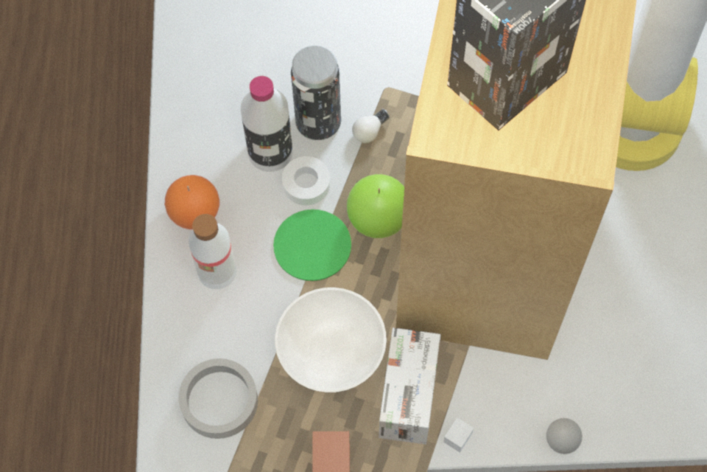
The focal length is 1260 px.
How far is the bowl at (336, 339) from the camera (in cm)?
154.6
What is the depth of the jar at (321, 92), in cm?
160.9
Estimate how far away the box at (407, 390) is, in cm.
150.1
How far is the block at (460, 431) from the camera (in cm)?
154.0
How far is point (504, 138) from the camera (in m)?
1.18
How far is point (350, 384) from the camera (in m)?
1.53
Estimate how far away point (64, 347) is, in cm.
244.7
